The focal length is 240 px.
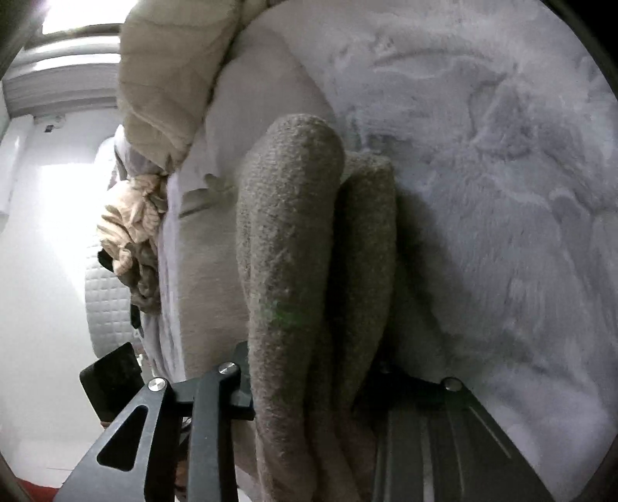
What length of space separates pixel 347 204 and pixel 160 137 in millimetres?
434

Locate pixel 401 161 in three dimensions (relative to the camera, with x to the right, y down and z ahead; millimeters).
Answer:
(33, -34, 72)

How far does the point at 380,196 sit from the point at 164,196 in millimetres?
658

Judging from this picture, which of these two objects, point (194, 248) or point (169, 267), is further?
point (169, 267)

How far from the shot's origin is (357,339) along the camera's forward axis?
0.225 feet

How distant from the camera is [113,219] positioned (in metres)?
0.74

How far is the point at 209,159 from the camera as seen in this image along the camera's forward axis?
253 mm

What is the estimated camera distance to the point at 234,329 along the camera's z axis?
14.8 cm

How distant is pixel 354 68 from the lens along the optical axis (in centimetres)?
7.8

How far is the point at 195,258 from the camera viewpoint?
196 millimetres

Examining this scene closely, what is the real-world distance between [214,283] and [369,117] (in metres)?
0.15

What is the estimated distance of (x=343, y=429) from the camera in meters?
0.07

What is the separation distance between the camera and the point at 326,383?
0.228 ft

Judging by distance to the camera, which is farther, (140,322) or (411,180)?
(140,322)

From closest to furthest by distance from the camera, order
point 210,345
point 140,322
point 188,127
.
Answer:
1. point 210,345
2. point 188,127
3. point 140,322

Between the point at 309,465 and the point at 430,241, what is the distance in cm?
8.7

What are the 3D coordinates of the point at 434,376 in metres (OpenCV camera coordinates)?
(0.051, 0.045, 0.076)

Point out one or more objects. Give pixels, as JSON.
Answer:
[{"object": "crumpled tan garment", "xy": [128, 228]}, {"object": "cream quilt", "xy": [166, 77]}]
